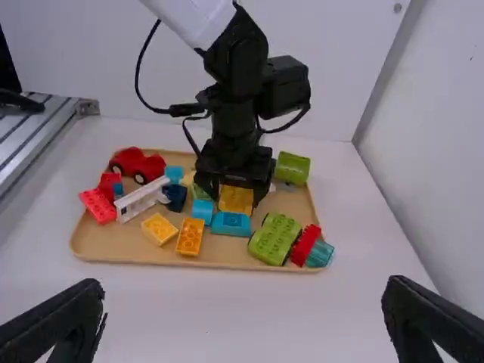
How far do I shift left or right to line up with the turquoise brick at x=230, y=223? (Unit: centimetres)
2.2 cm to the left
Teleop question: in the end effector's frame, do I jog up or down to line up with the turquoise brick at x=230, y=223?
down
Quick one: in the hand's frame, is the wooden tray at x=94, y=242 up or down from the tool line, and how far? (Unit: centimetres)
18.7 cm down
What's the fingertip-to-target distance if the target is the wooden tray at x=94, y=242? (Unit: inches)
15.6 in
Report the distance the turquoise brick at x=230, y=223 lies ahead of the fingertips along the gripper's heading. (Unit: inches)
12.6 in
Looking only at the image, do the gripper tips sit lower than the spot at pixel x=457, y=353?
no
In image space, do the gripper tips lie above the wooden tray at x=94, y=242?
no
